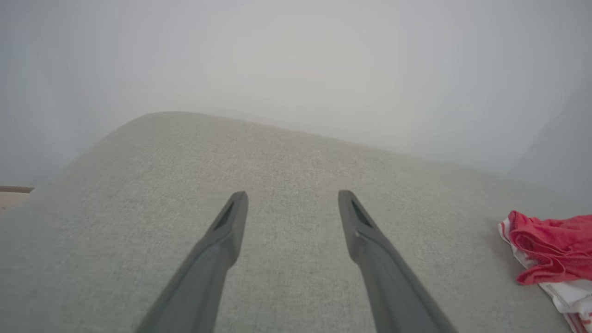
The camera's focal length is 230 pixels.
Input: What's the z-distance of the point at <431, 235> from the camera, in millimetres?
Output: 271 mm
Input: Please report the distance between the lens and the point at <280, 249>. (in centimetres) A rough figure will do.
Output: 22 cm
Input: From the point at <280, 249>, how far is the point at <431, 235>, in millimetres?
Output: 186 mm
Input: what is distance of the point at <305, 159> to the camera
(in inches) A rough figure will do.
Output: 14 in
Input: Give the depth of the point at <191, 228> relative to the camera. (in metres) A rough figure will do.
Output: 0.22 m
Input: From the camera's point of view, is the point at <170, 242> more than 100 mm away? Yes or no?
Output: yes
